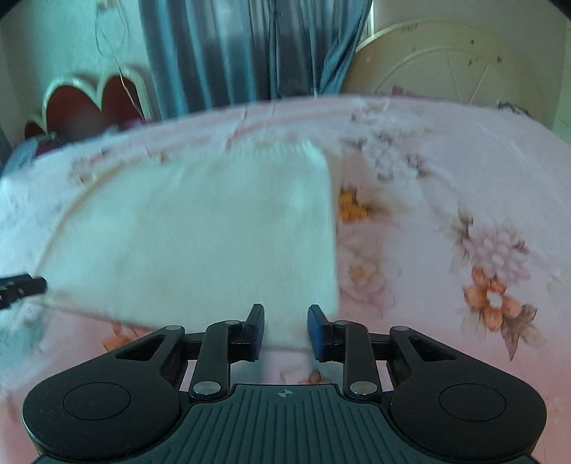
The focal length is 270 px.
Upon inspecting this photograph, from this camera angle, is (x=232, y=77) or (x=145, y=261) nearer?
(x=145, y=261)

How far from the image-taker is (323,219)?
9.85 inches

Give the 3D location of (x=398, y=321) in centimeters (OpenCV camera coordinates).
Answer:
(8.2, 5.4, 17.6)

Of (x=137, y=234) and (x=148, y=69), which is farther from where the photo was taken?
(x=148, y=69)

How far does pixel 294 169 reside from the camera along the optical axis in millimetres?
319

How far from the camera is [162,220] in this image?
27.6 centimetres

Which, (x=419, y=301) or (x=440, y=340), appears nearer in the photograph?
(x=440, y=340)

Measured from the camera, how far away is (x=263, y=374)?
6.20 inches

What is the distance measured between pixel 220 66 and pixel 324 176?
1496 mm

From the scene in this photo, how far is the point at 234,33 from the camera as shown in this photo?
1.151 metres

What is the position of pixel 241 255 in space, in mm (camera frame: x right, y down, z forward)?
(-39, 7, 231)

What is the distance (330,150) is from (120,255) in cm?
30.7

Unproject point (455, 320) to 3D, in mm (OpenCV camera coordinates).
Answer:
(131, 57, 168)

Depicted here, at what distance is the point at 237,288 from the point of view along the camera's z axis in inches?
8.13

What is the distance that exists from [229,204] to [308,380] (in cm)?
20.0

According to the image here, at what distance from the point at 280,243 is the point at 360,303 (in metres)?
0.089

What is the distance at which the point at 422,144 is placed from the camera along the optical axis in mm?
371

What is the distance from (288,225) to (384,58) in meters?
1.629

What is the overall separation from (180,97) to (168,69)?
0.215 metres

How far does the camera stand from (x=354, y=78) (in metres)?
1.360

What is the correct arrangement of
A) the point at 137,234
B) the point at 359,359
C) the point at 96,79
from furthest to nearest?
the point at 96,79, the point at 137,234, the point at 359,359

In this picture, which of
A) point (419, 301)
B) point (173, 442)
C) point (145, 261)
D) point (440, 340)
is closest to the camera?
point (173, 442)

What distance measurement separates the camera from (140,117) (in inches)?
58.34
